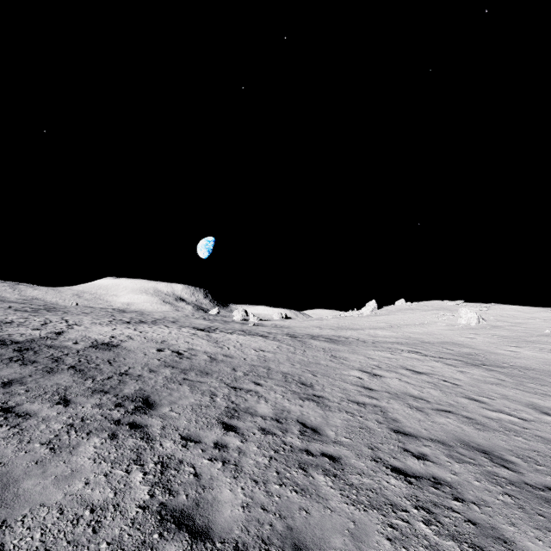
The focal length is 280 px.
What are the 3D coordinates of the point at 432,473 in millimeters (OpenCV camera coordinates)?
(2979, 3746, 5223)

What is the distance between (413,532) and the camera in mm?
3637

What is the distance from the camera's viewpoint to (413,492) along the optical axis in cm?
453

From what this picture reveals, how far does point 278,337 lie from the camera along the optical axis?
28.3 metres

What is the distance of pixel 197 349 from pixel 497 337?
106 feet

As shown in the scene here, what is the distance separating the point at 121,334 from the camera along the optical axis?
2058cm

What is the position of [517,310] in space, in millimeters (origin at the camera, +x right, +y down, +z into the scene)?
(38844, 5589, 44156)

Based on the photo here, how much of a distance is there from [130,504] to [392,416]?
23.6 ft

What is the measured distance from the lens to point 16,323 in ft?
70.2

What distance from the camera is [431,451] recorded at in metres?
6.14

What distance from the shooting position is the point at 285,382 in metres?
10.9

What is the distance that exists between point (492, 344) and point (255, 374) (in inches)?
1052

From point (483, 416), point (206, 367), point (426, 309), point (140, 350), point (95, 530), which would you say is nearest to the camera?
point (95, 530)

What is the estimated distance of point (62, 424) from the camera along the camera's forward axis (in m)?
5.58

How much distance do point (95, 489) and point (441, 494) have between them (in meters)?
5.31

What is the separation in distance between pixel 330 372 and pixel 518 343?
2508 centimetres

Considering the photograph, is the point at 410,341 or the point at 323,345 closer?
the point at 323,345

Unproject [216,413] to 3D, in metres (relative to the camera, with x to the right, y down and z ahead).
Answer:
(-1.51, 3.54, 7.06)

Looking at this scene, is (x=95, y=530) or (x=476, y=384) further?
(x=476, y=384)

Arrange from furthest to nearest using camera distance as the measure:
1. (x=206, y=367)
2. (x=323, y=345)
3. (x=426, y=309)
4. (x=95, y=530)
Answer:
(x=426, y=309)
(x=323, y=345)
(x=206, y=367)
(x=95, y=530)

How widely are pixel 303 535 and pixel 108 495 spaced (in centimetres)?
261

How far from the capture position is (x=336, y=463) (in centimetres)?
521

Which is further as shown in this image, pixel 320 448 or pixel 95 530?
pixel 320 448
